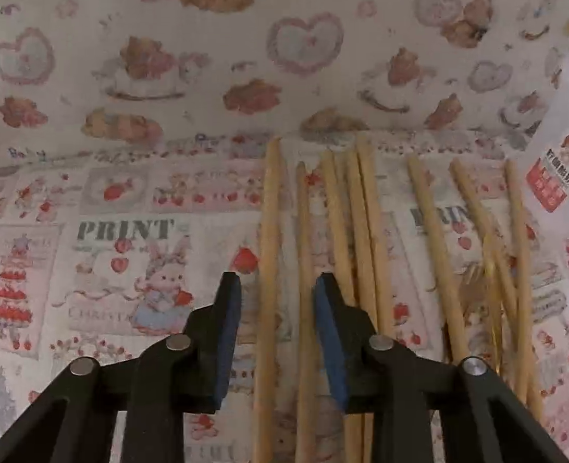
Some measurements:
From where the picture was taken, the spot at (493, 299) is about 13.7 cm away.
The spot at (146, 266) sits 13.5 cm from the camera.
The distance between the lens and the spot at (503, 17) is 12.0 cm.
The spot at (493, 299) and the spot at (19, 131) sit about 27.5 cm from each other.
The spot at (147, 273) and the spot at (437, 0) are 19.2 cm apart.
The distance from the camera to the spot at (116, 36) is 10.2 cm.
